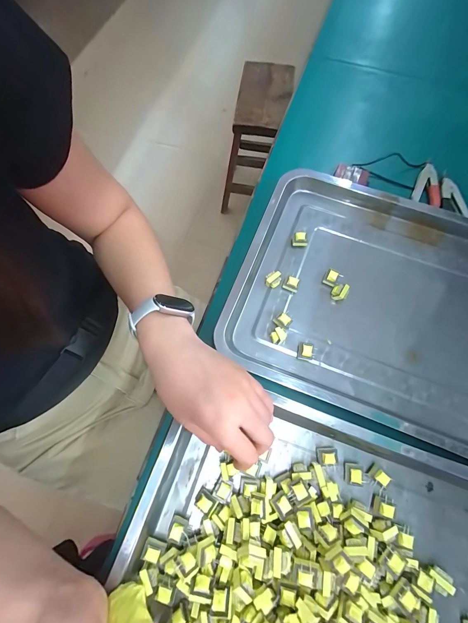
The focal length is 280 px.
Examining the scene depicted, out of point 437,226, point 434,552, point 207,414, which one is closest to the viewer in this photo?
point 207,414

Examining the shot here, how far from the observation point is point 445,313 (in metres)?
0.347

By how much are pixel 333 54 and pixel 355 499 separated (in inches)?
28.36

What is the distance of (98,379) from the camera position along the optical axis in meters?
0.386

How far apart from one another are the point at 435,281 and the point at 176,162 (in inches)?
67.66

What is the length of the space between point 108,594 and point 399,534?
0.881ft

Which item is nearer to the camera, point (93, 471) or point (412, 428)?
point (412, 428)

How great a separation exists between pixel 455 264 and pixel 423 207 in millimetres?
86

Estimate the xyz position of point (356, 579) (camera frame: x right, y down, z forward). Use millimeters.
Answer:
(107, 233, 238)

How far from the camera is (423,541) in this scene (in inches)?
10.73

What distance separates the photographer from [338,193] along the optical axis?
1.275ft

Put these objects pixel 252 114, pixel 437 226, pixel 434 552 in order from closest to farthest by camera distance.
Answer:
pixel 434 552
pixel 437 226
pixel 252 114

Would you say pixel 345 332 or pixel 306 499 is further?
pixel 345 332

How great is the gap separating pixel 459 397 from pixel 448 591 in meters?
0.181

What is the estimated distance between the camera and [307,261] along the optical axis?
1.229 feet

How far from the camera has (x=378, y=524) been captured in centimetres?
26.9

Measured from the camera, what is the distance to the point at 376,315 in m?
0.350

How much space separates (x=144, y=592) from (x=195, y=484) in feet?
0.295

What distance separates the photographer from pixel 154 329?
10.58 inches

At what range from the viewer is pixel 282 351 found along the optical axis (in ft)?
1.118

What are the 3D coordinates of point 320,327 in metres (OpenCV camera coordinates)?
(0.108, 0.021, 0.350)

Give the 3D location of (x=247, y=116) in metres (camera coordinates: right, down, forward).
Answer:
(0.045, -0.640, 0.924)

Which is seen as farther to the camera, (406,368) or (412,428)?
(406,368)
